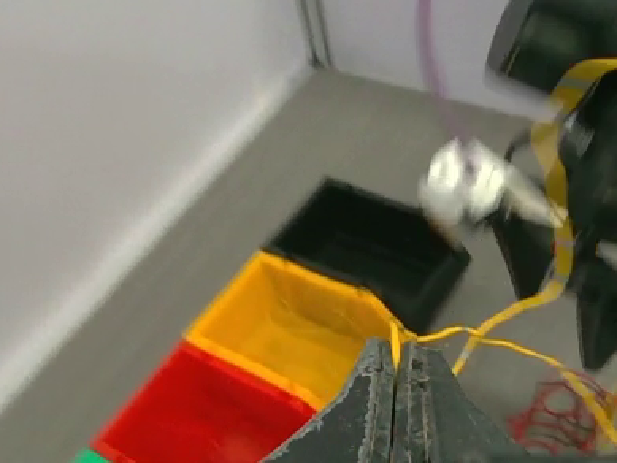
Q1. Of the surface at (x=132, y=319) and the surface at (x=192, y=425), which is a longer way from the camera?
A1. surface at (x=132, y=319)

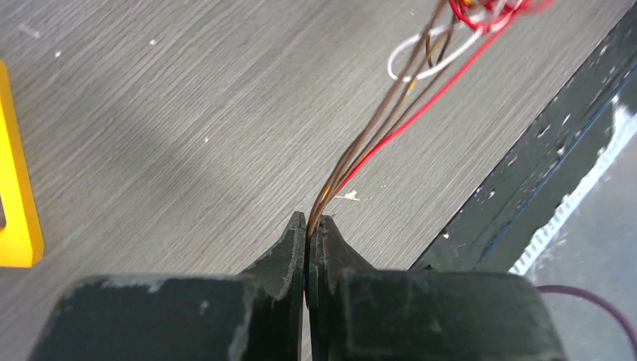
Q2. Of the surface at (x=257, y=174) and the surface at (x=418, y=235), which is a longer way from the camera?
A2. surface at (x=418, y=235)

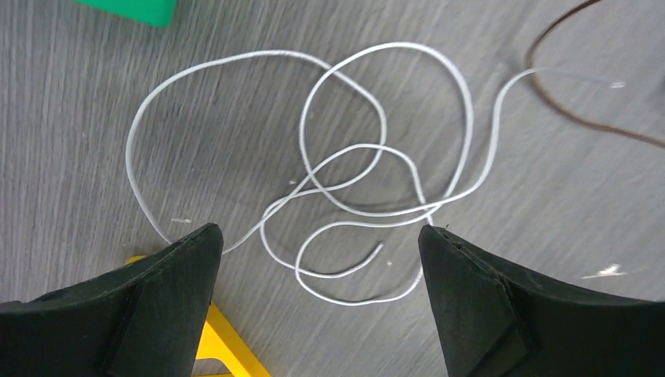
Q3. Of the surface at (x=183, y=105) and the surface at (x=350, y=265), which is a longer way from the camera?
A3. surface at (x=350, y=265)

